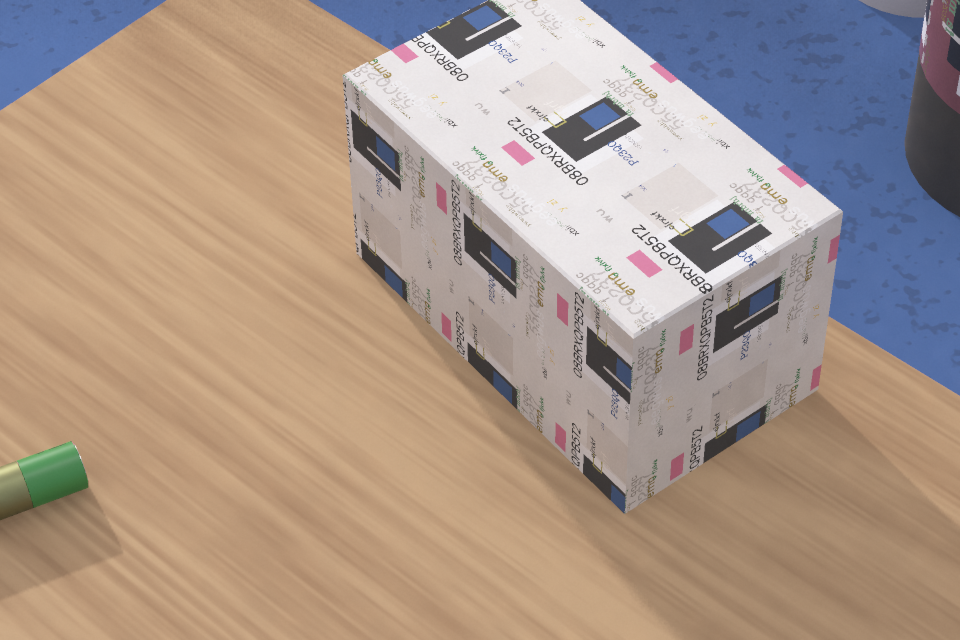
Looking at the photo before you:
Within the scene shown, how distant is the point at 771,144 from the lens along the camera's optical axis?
2.519ft

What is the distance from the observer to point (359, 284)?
0.728 m

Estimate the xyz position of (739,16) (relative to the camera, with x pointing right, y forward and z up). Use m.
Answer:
(0.089, 0.811, 0.104)

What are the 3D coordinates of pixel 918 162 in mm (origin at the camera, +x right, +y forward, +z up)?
(140, 751, 50)

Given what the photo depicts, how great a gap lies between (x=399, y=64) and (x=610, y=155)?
7.1 centimetres

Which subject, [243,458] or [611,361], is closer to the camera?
[611,361]

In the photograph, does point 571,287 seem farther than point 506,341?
No

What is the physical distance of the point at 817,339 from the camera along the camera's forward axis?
0.676m

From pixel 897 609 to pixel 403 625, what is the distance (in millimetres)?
135

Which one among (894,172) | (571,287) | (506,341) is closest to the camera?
(571,287)

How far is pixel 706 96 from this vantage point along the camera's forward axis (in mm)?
784

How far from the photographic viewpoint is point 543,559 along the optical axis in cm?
65.7

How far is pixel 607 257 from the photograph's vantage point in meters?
0.629

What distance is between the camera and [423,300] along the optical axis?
711mm

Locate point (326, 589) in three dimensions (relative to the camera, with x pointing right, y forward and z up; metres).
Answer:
(-0.042, 0.651, -0.075)

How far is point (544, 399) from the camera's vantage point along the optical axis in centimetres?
67.3

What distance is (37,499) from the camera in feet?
2.179

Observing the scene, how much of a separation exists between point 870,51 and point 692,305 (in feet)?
0.697

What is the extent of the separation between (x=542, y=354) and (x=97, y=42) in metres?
0.233

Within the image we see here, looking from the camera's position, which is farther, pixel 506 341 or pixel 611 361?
pixel 506 341

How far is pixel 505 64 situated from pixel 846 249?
13.1 centimetres

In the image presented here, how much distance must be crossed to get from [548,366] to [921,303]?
13.1cm

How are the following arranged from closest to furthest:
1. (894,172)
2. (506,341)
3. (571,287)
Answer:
1. (571,287)
2. (506,341)
3. (894,172)
